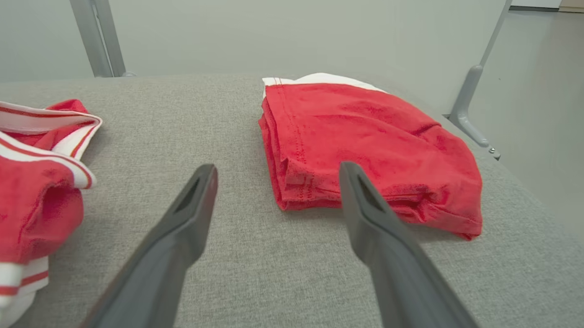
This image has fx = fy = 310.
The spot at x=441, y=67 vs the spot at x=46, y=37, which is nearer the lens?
spot at x=46, y=37
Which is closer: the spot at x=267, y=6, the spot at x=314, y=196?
spot at x=314, y=196
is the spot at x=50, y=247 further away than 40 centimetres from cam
No
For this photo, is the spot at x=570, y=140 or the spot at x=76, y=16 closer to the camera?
spot at x=76, y=16
